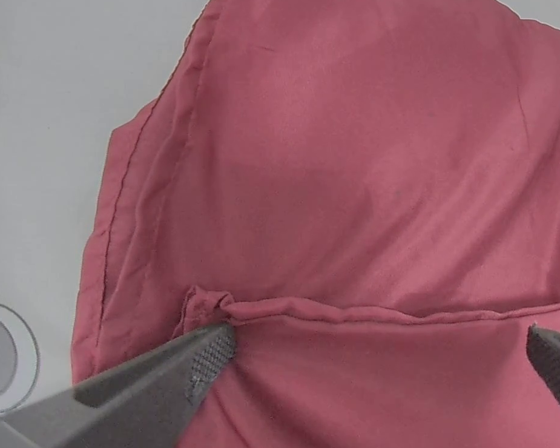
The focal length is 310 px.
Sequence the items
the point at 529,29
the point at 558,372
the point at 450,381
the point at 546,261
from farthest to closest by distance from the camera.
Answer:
1. the point at 529,29
2. the point at 546,261
3. the point at 450,381
4. the point at 558,372

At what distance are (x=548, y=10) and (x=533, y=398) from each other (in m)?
0.357

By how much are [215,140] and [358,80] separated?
0.058 m

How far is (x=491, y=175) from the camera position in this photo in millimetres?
115

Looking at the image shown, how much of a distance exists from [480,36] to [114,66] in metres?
0.176

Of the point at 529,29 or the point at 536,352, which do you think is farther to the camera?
the point at 529,29

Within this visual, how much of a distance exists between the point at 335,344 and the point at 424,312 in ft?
0.110

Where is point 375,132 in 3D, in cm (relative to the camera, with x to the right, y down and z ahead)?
(3.3, -3.2, 10.5)

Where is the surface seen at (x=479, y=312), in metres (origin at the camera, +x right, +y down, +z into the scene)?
(0.072, 0.036, 0.101)

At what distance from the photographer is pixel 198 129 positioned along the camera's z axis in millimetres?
88

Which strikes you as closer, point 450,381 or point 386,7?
point 450,381

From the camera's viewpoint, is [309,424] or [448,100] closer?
[309,424]

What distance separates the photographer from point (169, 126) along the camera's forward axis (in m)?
0.085

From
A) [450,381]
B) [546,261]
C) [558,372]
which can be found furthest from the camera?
[546,261]

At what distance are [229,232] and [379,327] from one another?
53 mm

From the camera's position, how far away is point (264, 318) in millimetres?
86

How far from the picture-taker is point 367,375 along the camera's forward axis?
0.290 feet

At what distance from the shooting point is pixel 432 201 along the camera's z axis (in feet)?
0.349

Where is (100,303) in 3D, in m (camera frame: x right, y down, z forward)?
(-0.048, 0.021, 0.081)

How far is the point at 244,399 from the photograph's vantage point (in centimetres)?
8.4

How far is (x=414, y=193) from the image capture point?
105 millimetres

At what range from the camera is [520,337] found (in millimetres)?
97

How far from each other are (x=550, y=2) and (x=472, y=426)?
0.413m
